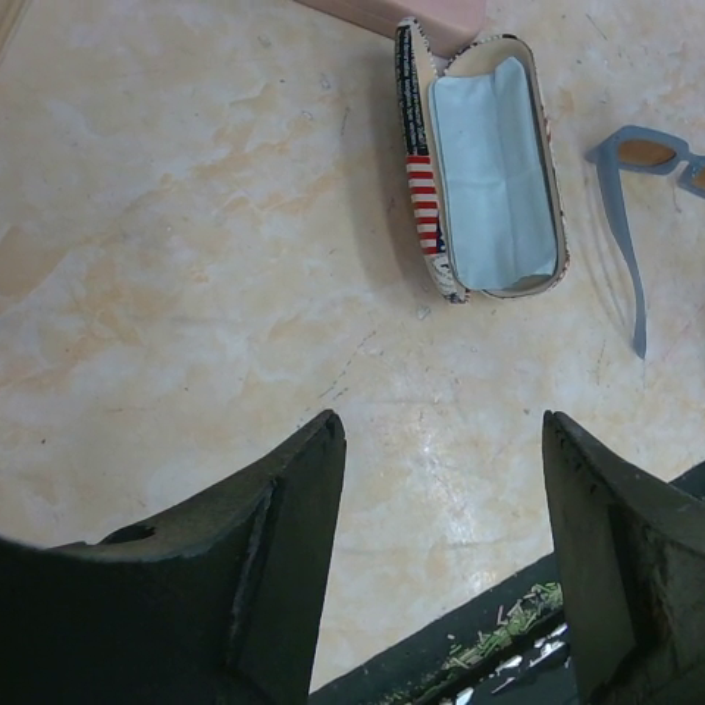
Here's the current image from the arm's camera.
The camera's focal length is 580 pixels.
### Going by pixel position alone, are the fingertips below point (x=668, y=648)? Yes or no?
no

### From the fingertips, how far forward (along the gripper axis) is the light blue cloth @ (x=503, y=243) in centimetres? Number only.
19.2

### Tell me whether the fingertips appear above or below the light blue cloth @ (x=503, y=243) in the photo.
below

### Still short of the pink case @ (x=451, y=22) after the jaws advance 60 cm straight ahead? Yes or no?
no

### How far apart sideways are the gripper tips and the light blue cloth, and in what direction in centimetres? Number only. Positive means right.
3.4

